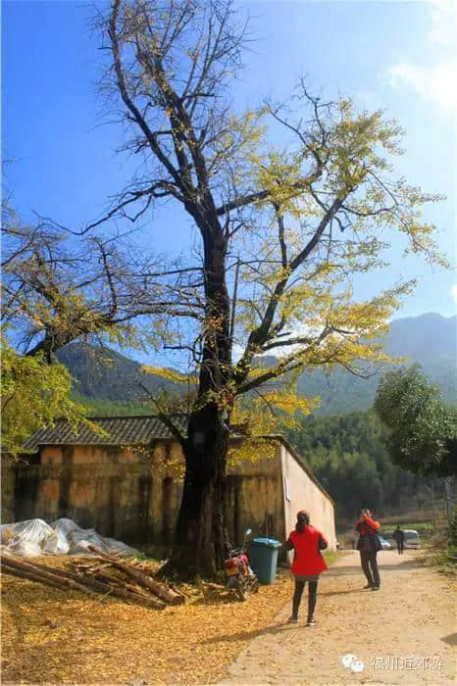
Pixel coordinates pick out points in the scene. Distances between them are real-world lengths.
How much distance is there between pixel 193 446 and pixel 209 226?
486 cm

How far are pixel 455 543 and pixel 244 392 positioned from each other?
896 centimetres

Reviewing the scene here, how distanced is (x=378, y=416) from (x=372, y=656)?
17733 mm

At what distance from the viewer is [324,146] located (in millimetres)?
12938

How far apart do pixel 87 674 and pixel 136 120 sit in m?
11.1

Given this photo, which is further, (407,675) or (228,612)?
(228,612)

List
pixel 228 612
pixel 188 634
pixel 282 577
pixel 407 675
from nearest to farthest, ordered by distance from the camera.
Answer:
1. pixel 407 675
2. pixel 188 634
3. pixel 228 612
4. pixel 282 577

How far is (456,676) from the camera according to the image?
5391 mm

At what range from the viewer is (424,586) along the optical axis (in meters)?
11.3

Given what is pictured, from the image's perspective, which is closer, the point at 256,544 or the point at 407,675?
the point at 407,675

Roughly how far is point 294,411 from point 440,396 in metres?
10.1

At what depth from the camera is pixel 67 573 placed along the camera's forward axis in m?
10.2

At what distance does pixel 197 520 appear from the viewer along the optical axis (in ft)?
38.9

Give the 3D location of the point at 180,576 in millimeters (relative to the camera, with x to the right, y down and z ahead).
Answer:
(-941, 4627, 11367)

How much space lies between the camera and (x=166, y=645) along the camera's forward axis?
7.06 metres

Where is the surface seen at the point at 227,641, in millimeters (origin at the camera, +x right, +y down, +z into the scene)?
(-19, 3780, 7273)

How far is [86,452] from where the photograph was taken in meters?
20.3

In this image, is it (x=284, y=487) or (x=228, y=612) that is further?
(x=284, y=487)

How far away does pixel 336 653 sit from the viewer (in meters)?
6.39

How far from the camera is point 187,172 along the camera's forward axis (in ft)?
43.0

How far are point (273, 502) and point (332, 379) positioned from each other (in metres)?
6.49

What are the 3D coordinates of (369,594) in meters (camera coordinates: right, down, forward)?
(2.63, 4.71, 10.76)

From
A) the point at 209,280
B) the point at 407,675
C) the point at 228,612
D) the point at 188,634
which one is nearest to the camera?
the point at 407,675
